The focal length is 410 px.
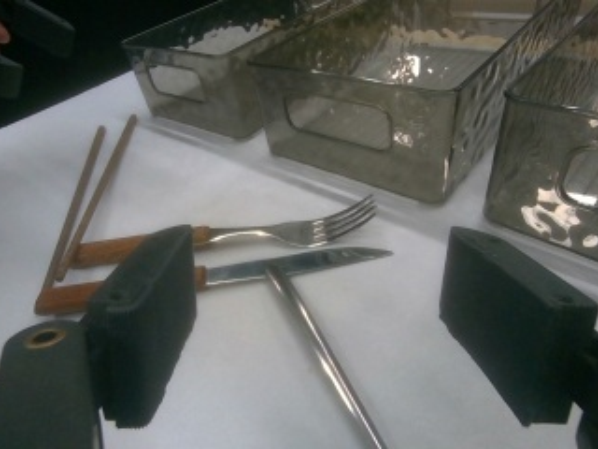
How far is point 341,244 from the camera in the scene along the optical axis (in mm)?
247

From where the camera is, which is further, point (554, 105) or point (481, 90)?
point (481, 90)

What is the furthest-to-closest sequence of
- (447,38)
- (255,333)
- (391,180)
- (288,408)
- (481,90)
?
(447,38), (391,180), (481,90), (255,333), (288,408)

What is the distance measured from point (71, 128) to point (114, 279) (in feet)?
1.450

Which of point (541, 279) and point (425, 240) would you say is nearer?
point (541, 279)

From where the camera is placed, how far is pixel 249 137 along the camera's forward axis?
1.194 feet

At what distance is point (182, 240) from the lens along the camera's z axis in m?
0.090

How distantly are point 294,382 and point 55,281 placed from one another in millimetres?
176

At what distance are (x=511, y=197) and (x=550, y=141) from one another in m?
0.039

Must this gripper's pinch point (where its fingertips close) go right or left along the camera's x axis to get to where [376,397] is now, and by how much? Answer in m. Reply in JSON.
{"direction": "right", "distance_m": 0.029}

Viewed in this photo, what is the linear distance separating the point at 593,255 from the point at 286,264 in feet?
0.513

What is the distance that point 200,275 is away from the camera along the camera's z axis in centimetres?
23.0

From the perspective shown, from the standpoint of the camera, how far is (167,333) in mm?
80

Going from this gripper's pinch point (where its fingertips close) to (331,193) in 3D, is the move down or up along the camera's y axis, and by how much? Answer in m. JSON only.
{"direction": "up", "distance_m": 0.028}

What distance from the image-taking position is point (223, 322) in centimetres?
21.4

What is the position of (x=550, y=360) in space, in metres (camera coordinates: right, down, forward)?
(0.043, 0.023, 0.071)

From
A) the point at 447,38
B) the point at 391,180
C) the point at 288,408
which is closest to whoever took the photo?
the point at 288,408

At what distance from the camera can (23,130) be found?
452 millimetres

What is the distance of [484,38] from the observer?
422mm

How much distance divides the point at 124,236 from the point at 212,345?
0.122 m

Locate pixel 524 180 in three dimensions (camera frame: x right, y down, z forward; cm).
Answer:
(11.3, -2.2, 20.9)

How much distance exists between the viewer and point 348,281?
0.735ft

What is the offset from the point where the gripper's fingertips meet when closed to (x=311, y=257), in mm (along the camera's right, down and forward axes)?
(3, 13, 127)

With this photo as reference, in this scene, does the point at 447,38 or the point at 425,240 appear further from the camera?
the point at 447,38

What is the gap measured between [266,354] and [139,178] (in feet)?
0.696

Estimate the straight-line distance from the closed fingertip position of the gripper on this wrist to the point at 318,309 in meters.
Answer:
0.108

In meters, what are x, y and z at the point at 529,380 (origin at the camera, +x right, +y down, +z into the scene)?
(0.041, 0.028, 0.074)
